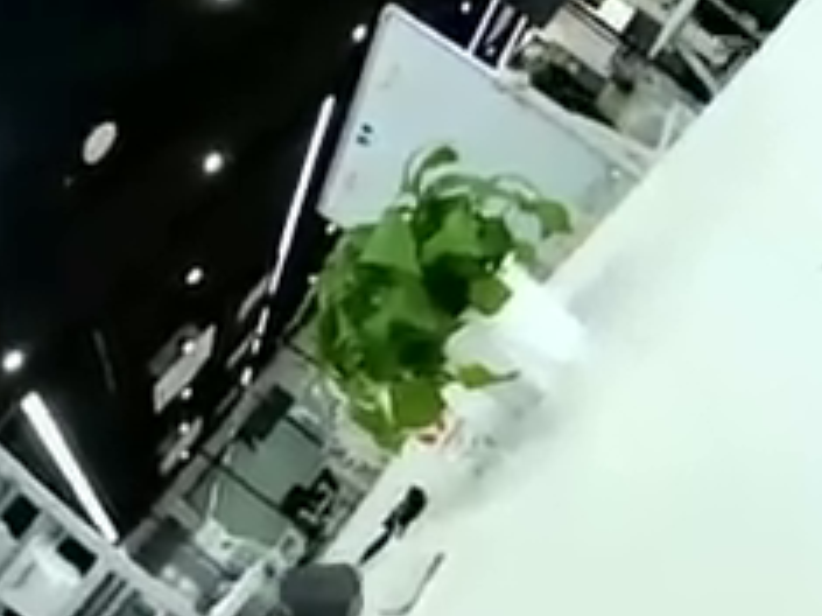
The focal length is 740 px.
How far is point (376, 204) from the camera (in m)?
2.080
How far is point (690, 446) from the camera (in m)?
0.386
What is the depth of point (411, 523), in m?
1.042
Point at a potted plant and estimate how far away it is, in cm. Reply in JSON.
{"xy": [435, 264], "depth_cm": 76.2}
